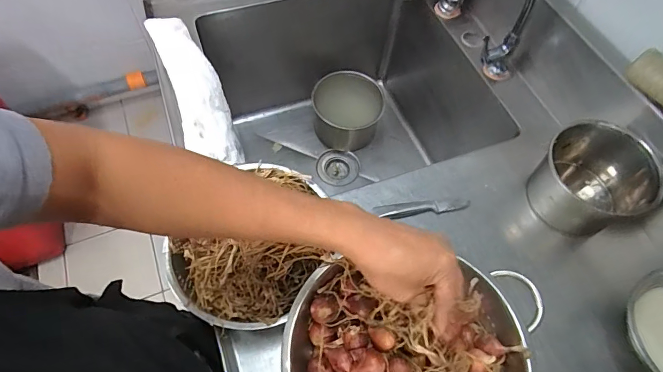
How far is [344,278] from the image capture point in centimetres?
49.2

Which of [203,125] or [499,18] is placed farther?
[499,18]

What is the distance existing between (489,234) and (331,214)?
38.4cm

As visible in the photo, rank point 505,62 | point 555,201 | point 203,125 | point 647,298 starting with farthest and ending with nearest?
point 505,62 > point 203,125 > point 555,201 > point 647,298

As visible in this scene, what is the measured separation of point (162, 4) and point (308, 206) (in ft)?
2.584

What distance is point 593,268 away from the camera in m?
0.751

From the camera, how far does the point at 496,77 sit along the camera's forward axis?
807 millimetres

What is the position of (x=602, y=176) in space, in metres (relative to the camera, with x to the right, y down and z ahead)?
(0.450, -0.016, 0.667)

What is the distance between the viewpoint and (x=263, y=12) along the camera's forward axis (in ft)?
2.888

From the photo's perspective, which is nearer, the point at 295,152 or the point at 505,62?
the point at 505,62

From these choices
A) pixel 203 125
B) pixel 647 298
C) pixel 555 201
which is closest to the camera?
pixel 647 298

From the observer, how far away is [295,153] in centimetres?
113.1

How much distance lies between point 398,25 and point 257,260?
2.629ft

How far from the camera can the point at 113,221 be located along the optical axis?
0.340m

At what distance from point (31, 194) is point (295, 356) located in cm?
34.4

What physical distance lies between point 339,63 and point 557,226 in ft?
2.499

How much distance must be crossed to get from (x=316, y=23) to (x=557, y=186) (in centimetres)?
69.1

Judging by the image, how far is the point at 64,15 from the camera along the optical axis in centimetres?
140.6

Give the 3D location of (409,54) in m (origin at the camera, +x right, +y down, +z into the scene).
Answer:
(0.225, -0.380, 1.164)

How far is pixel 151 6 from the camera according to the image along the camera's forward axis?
2.799 feet

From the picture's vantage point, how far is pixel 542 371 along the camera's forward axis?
1.747ft

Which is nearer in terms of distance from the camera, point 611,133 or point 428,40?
point 611,133

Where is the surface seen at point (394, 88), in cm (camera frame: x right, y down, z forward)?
(20.0, -31.1, 127.8)
